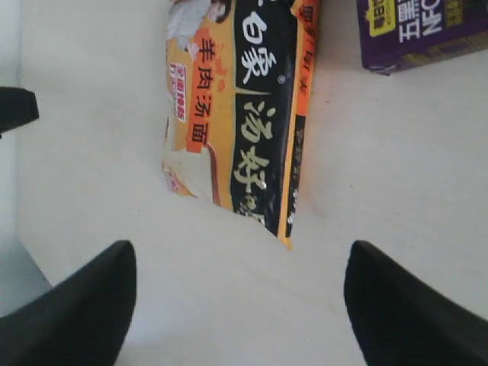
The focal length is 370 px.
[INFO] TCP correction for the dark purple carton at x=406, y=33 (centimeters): right by 7.4, up by 6.8
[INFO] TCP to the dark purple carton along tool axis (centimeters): 7.6
